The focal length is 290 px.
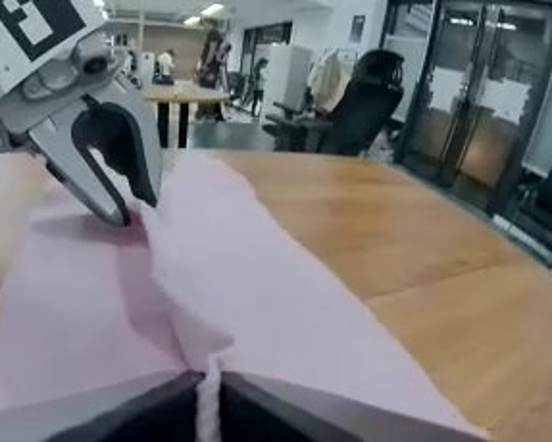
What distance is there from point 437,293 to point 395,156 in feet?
14.708

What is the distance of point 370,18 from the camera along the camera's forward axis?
13.317ft

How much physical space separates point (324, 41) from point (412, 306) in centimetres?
590.8

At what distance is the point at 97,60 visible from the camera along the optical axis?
0.544ft

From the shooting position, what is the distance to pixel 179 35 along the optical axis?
215.46 inches

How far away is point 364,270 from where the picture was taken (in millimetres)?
338

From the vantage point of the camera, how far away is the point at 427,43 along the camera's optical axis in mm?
3624

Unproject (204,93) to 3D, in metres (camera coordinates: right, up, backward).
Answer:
(-0.461, 0.886, -1.862)

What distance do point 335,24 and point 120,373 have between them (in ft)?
19.484

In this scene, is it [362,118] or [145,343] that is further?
[362,118]

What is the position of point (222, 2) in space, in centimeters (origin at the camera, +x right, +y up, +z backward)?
(-92.2, 456.5, -519.2)

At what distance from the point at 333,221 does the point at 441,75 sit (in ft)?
14.266

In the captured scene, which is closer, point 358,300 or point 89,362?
point 89,362

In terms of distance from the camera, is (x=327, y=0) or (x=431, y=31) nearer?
(x=431, y=31)

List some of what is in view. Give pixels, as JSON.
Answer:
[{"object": "garment", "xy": [227, 277]}]

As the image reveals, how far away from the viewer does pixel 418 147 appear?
4.093 metres

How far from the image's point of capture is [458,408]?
0.195 metres

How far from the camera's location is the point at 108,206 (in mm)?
195
